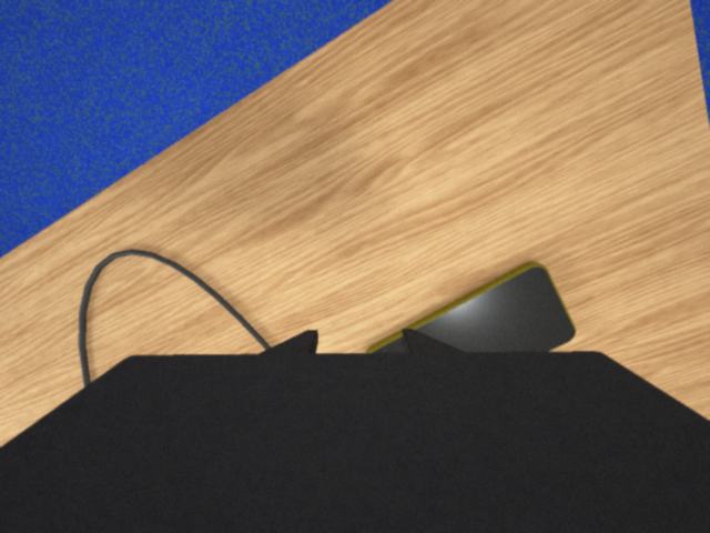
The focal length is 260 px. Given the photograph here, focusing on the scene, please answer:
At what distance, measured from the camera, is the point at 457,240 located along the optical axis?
0.18 m

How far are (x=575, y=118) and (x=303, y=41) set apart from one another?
2.765 feet

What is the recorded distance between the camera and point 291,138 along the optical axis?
169 mm

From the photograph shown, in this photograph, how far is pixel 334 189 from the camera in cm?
17.7

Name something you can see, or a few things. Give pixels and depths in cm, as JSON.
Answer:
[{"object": "phone", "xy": [498, 317], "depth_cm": 18.7}]

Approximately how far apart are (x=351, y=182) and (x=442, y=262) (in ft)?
0.28

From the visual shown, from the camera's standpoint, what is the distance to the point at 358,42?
153 millimetres

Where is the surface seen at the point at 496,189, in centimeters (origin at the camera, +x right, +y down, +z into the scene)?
(9.4, -5.1, 17.2)

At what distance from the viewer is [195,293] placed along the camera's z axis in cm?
20.3

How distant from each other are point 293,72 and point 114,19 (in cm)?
105.4

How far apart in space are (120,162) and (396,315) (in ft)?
3.61

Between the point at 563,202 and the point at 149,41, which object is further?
the point at 149,41

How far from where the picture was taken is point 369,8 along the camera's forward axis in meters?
0.71

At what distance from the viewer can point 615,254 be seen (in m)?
0.18

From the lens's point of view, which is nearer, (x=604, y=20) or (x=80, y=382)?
(x=604, y=20)

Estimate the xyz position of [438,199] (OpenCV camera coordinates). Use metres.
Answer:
(0.057, -0.045, 0.175)

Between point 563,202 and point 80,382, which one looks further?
point 80,382

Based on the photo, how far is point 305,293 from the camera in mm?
199
